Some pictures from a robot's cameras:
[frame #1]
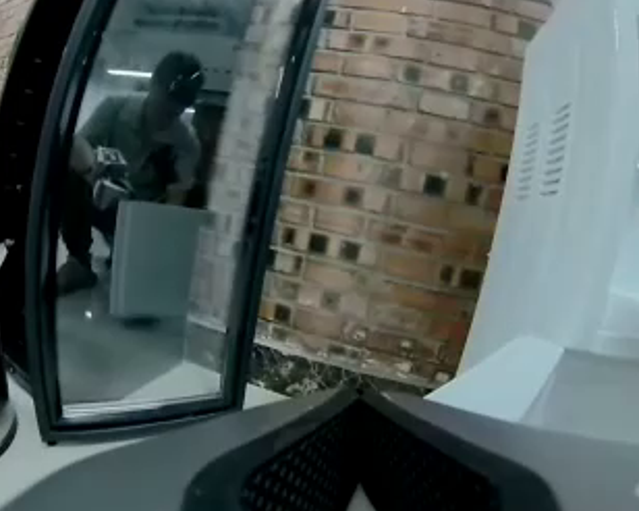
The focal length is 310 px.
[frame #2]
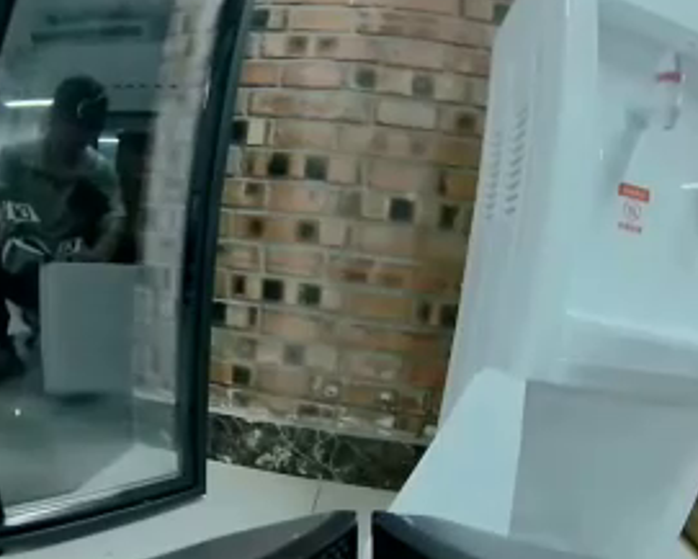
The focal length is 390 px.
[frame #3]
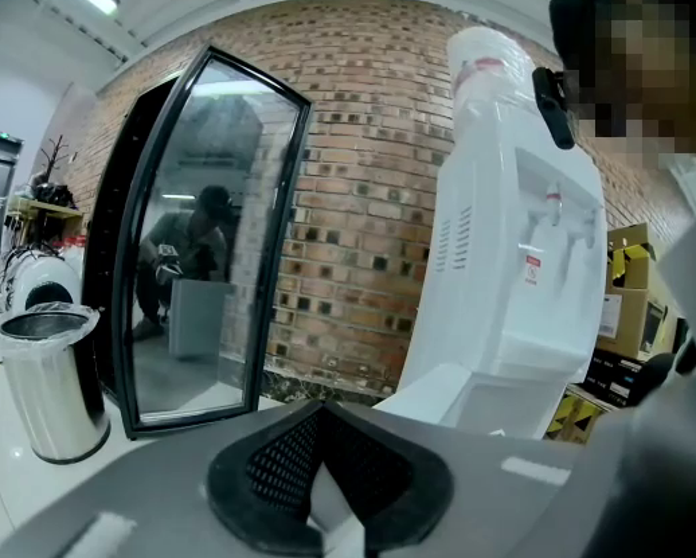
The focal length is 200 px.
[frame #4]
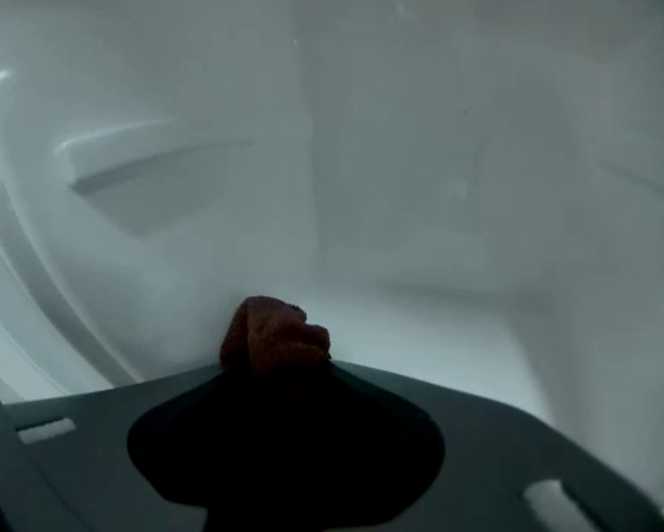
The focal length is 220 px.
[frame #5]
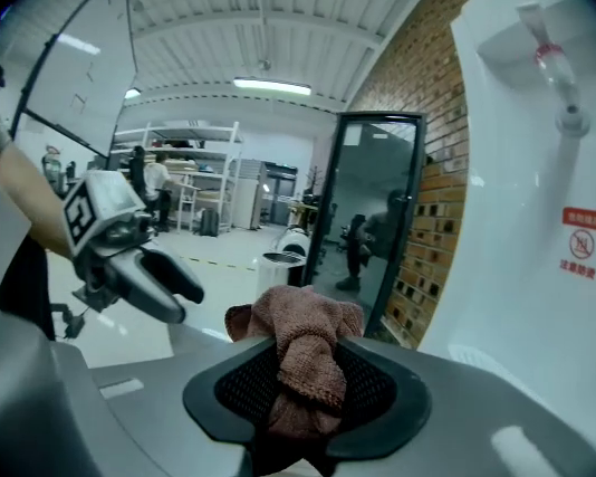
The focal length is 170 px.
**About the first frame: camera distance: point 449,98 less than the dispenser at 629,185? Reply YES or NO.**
NO

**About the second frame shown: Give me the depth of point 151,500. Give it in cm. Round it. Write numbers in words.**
Fifty-five centimetres

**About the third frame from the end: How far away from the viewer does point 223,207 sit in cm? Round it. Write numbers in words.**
Forty-three centimetres

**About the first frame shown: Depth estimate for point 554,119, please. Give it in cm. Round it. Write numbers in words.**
Thirty-one centimetres

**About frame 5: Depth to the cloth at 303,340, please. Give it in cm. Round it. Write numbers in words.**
Eight centimetres

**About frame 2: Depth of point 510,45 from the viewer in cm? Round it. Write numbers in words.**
Forty-four centimetres

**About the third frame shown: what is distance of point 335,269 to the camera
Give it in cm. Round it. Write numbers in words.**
Sixty-seven centimetres

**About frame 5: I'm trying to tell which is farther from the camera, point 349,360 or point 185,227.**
Point 185,227

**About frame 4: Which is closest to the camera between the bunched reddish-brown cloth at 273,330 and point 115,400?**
Point 115,400

